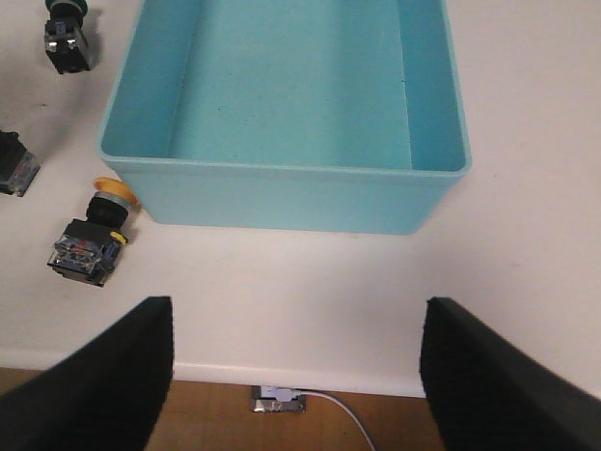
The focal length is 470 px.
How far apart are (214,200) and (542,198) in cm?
28.4

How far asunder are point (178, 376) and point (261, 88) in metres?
0.274

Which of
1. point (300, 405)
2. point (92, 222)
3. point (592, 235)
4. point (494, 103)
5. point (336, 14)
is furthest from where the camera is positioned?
point (300, 405)

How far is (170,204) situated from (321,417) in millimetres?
881

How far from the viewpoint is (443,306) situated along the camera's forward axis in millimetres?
107

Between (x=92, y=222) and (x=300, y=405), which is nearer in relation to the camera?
(x=92, y=222)

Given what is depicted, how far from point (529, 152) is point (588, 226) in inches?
3.26

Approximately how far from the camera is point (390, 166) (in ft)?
1.414

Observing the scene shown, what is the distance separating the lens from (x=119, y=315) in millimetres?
358

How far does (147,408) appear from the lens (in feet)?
0.327

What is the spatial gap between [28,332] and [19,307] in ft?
0.072

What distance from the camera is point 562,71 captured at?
0.488m

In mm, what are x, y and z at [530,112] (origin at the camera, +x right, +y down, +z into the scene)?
(222, -109, 462)

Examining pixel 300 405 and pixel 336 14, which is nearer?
pixel 336 14

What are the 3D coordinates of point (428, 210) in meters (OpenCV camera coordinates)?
(0.094, -0.011, 0.349)

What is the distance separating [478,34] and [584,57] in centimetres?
11.0

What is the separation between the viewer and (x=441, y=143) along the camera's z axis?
1.173 feet

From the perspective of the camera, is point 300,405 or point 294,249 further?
point 300,405

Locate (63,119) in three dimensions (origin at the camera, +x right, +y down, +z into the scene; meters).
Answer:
(-0.220, -0.098, 0.441)

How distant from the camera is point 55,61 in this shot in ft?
1.474

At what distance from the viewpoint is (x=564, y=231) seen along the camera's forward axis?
406mm

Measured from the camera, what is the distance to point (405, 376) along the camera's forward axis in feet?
1.145

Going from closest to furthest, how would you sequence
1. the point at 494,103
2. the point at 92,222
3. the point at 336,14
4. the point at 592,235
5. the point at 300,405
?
the point at 92,222 < the point at 592,235 < the point at 494,103 < the point at 336,14 < the point at 300,405
